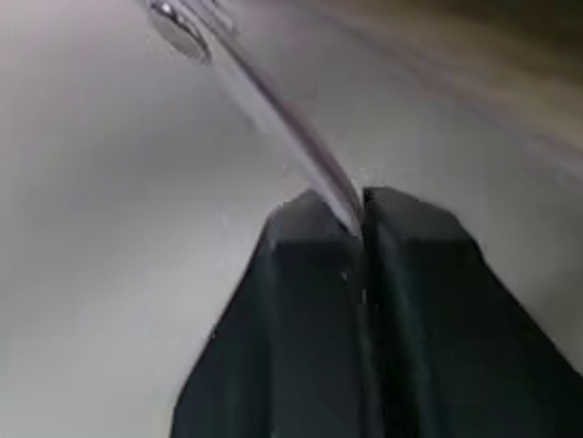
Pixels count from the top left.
The z-distance from the camera to the surface at (458, 226) is 80 millimetres.
The surface at (286, 207) sits 84 millimetres from the camera.
The surface at (398, 313) has a depth from the camera of 73 millimetres.
The surface at (307, 302) is at a depth of 70 millimetres.
From the viewpoint of this photo, the surface at (524, 339) is 70 millimetres away.
